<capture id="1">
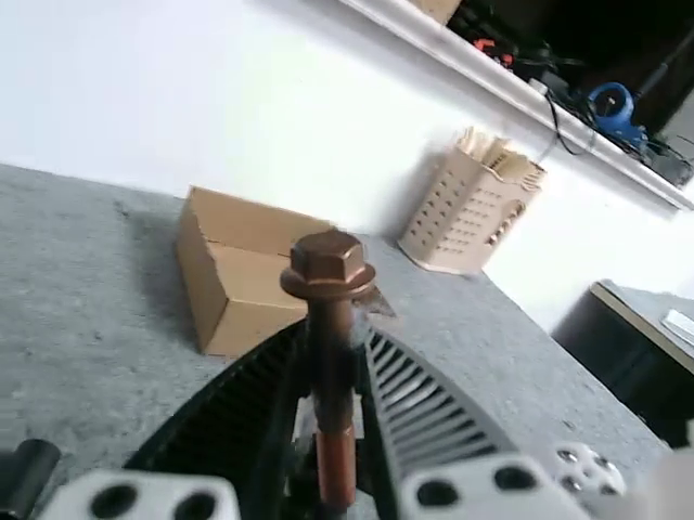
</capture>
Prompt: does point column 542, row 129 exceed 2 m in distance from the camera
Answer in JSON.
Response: {"answer": false}

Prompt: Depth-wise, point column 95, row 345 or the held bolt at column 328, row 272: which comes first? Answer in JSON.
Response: {"answer": "held bolt at column 328, row 272"}

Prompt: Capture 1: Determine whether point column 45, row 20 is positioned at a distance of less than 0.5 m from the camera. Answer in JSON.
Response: {"answer": true}

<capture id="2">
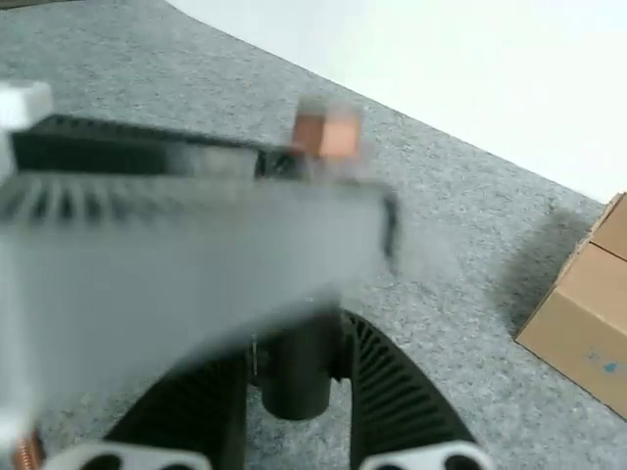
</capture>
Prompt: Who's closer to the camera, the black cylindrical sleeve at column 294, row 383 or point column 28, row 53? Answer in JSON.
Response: {"answer": "black cylindrical sleeve at column 294, row 383"}

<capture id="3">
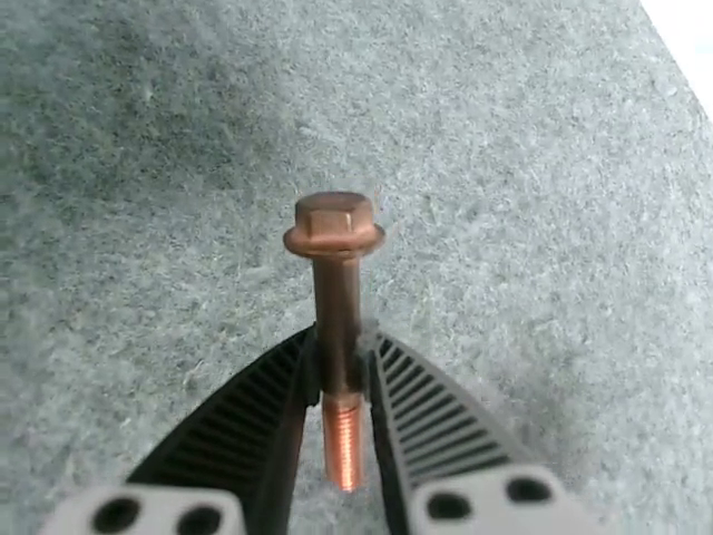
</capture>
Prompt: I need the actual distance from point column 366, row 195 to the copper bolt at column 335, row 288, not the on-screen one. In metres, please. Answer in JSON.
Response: {"answer_m": 0.122}

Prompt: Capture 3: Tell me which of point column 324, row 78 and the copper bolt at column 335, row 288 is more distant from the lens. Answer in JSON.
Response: {"answer": "point column 324, row 78"}

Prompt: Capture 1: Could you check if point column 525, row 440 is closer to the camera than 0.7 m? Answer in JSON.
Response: {"answer": true}

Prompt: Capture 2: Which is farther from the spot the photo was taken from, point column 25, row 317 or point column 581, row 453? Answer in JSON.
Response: {"answer": "point column 581, row 453"}

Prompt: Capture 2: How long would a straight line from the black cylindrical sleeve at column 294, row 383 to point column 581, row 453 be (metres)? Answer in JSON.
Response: {"answer_m": 0.193}

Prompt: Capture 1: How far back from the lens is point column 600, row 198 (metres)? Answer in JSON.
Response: {"answer_m": 0.917}

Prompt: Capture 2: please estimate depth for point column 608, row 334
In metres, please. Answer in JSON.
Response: {"answer_m": 0.228}

